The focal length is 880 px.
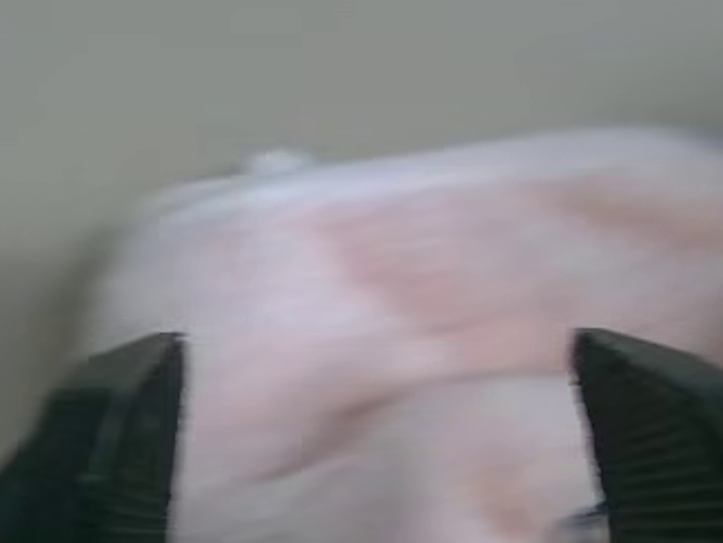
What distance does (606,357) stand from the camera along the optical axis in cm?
9.9

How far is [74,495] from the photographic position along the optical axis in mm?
65

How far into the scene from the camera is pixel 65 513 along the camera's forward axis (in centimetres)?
6.4

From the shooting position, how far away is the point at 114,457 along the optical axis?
70 mm

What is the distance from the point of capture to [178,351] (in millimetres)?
98

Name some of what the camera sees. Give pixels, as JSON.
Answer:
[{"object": "towel", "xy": [477, 479]}]

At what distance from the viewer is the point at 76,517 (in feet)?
0.208
